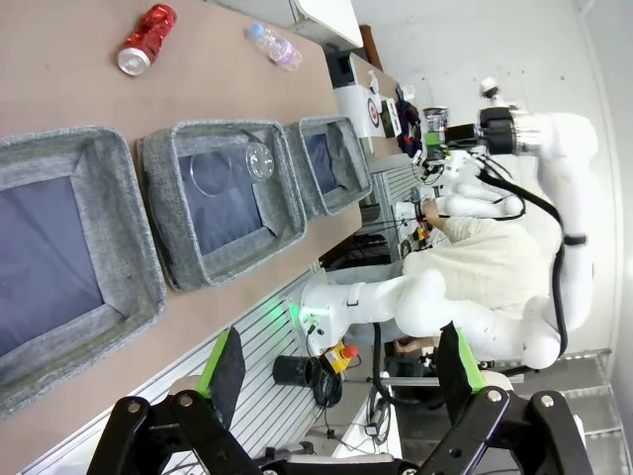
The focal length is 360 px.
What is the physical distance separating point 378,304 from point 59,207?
76.9cm

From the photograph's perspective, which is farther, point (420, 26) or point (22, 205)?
point (420, 26)

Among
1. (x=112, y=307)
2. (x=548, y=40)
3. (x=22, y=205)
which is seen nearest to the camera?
(x=22, y=205)

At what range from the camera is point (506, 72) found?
2764 mm

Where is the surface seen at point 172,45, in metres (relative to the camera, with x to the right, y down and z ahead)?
(-0.247, -0.333, 0.503)

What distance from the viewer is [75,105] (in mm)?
355

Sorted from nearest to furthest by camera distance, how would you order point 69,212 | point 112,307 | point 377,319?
point 69,212, point 112,307, point 377,319

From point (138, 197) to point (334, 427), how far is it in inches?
36.68

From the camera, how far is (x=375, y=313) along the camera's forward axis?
929 mm

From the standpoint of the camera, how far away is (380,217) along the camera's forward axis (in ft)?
6.801

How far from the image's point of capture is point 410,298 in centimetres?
85.3

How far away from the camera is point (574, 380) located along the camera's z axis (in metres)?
2.792

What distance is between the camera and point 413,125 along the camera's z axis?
2563mm

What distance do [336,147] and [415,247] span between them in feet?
4.887

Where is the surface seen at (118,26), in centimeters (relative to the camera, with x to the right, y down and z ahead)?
(-30.1, -32.3, 40.4)

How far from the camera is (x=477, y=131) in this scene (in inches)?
23.67

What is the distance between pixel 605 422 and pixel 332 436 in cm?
282.8

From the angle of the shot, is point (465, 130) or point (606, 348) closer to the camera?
point (465, 130)

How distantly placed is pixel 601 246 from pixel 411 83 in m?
2.481

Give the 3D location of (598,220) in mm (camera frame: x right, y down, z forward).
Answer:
(2640, -221, 2667)

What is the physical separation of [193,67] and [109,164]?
29.4 centimetres

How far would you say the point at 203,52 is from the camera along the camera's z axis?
0.567 m

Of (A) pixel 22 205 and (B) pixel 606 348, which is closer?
(A) pixel 22 205
